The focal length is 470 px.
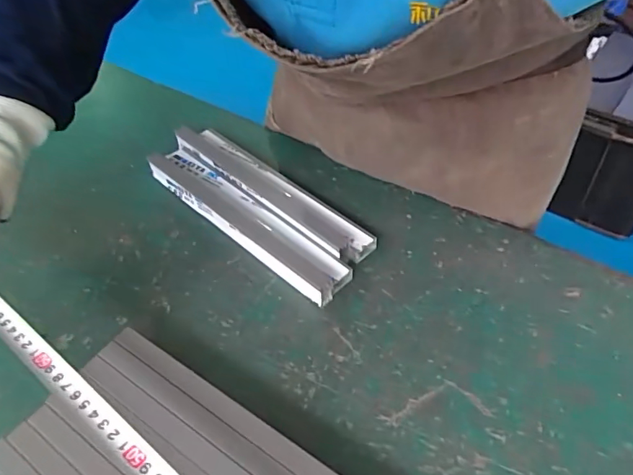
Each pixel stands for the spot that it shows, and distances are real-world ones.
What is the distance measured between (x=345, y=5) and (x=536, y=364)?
0.296 m

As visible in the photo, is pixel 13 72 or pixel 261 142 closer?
pixel 13 72

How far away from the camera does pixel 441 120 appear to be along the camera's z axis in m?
0.405

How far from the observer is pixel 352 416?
0.346 metres

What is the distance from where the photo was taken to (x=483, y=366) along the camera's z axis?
1.221ft

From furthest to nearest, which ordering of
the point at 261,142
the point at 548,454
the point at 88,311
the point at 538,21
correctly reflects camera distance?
the point at 261,142 → the point at 88,311 → the point at 548,454 → the point at 538,21

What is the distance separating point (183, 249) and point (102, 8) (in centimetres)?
23.0

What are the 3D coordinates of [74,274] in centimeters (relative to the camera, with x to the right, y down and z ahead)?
(-23.0, 3.5, 44.5)

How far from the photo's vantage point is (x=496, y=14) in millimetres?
229

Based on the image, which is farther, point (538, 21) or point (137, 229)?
point (137, 229)

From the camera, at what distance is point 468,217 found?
0.484 metres

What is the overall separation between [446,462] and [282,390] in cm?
12.7

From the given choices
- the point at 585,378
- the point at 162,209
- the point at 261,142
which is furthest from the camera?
the point at 261,142

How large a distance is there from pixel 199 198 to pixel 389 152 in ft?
0.654

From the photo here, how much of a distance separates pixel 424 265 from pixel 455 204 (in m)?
0.082

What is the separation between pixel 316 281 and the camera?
0.402 m

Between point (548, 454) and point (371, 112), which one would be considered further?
point (371, 112)

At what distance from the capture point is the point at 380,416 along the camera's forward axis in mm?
346

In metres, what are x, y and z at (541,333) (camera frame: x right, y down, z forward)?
(0.183, 0.078, 0.389)

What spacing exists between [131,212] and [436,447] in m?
0.379

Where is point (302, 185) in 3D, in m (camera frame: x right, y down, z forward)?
(-0.015, -0.057, 0.521)

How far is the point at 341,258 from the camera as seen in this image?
0.436 m

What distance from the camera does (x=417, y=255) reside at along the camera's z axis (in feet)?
1.487
